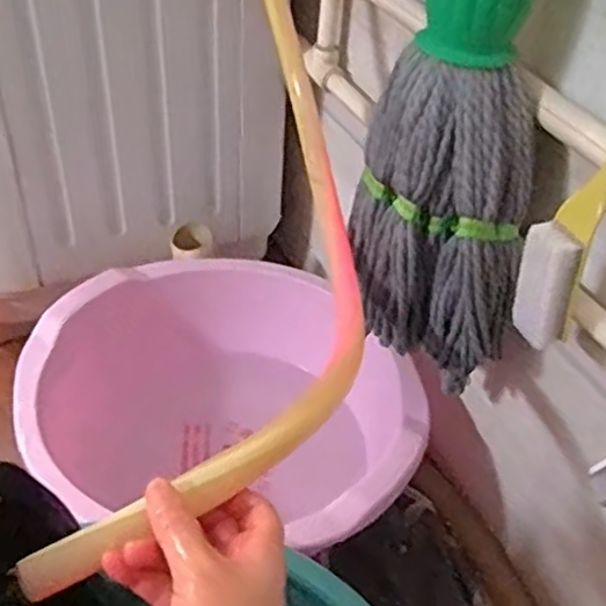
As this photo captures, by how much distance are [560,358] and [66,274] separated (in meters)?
0.58

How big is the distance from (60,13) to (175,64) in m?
0.13

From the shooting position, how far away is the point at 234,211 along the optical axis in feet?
3.14

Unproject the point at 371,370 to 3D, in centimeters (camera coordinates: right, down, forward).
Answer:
(6.8, 6.7, 74.6)

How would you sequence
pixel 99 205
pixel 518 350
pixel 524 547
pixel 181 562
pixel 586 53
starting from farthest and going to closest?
pixel 99 205, pixel 524 547, pixel 518 350, pixel 586 53, pixel 181 562

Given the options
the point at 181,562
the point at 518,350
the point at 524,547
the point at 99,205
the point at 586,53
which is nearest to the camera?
the point at 181,562

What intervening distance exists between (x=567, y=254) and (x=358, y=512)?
28.6 centimetres

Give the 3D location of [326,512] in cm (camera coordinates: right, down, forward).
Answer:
(2.0, 17.8, 63.1)

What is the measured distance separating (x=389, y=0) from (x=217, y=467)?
1.796 ft

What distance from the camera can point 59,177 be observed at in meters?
0.84

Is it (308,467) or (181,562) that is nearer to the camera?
(181,562)

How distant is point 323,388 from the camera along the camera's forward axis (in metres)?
0.46

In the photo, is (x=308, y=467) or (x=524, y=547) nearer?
(x=308, y=467)

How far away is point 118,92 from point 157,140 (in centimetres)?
7.3

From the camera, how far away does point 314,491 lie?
64.8 centimetres

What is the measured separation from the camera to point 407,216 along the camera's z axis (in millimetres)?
581

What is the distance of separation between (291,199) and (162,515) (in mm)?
755

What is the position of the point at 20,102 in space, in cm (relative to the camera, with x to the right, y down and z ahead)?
(-27.8, -19.6, 77.4)

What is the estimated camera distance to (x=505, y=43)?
0.52 m

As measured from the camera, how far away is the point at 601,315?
1.797ft

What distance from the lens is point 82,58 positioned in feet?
2.54

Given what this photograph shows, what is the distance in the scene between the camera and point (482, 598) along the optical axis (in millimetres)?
746

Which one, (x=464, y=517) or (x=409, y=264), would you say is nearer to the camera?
(x=409, y=264)
